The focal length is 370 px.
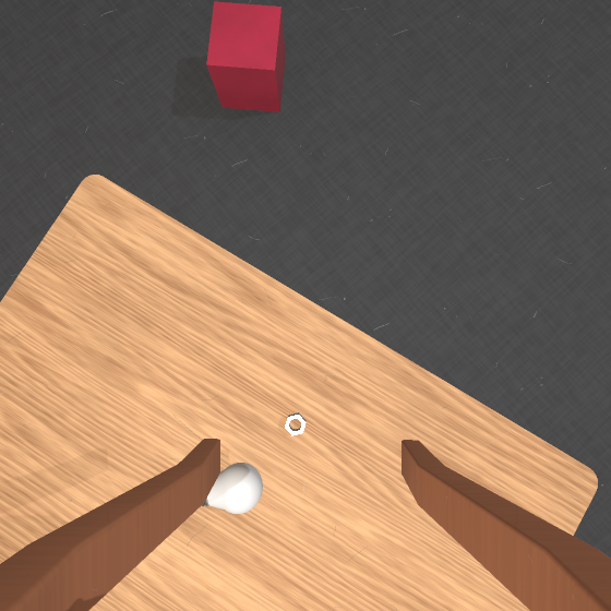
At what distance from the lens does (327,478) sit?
0.255 m

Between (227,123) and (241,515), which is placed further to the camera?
(227,123)

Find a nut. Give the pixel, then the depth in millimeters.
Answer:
(295, 430), 254 millimeters

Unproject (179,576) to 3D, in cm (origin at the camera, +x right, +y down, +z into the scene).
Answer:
(-8.5, 18.3, 25.0)

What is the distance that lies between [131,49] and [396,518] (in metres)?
0.396

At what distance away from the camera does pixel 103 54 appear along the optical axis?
0.935 feet

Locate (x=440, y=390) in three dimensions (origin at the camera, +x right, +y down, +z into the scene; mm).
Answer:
(95, 59, 260)

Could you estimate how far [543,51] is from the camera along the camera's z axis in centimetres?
28.3

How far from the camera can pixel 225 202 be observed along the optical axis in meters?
0.274

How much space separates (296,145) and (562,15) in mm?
230

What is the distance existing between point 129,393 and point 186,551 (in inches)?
4.49

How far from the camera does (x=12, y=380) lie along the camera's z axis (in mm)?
262

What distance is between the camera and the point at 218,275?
0.268 m

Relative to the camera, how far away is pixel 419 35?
28.5 cm

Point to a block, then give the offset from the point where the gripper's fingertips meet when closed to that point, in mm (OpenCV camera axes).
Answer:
(247, 56), offset (-39, -219, 93)

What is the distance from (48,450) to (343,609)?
9.00 inches

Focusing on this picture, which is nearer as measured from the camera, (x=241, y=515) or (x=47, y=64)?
(x=241, y=515)

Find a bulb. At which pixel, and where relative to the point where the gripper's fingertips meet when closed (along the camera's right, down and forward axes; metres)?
(236, 489), offset (-0.044, 0.053, 0.082)

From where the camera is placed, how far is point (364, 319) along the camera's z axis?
0.872 ft
